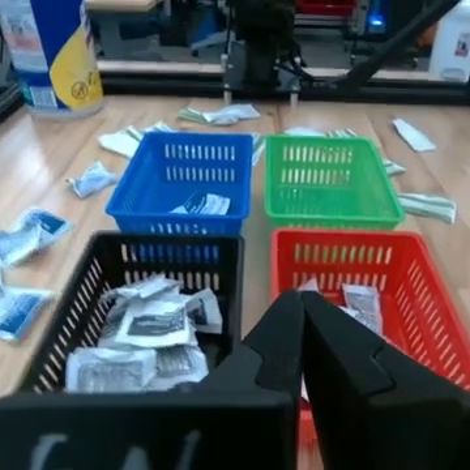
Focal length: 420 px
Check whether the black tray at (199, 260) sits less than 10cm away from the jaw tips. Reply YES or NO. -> NO
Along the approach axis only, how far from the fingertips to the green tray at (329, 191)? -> ~36.2cm
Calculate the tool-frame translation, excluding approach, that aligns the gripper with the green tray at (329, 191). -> Right by 6.0cm / down by 5.4cm
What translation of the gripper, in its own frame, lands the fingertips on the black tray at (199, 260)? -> Left by 6.1cm / down by 6.8cm / forward by 19.9cm
